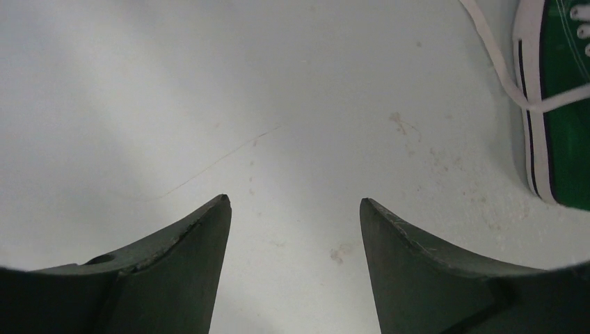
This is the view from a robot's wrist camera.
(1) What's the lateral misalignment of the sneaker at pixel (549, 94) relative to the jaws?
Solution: 23.9 centimetres to the right or so.
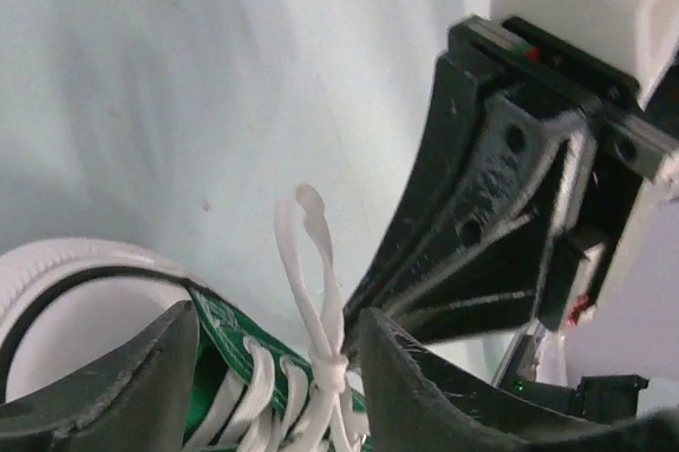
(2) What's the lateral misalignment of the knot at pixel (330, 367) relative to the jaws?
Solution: 2.0 centimetres to the right or so.
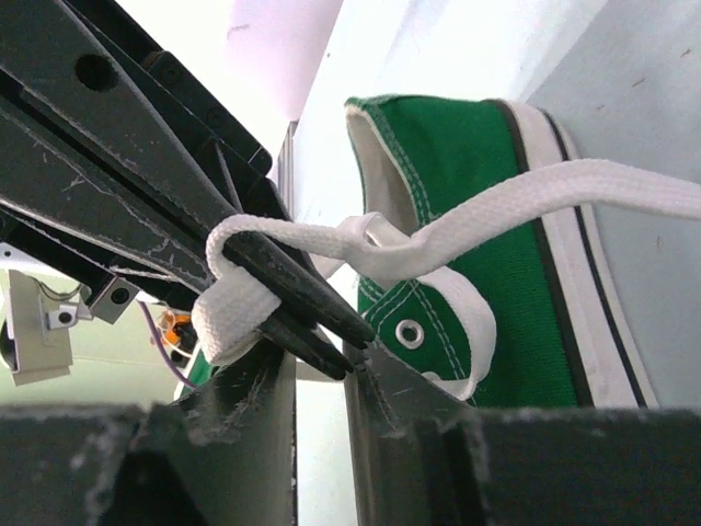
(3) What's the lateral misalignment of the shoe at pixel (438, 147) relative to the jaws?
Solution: 4.3 centimetres to the right or so.
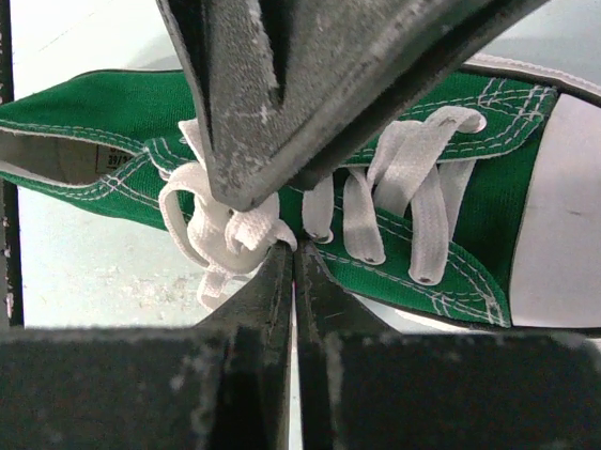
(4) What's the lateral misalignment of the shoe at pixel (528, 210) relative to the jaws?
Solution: 6.6 centimetres to the right or so.
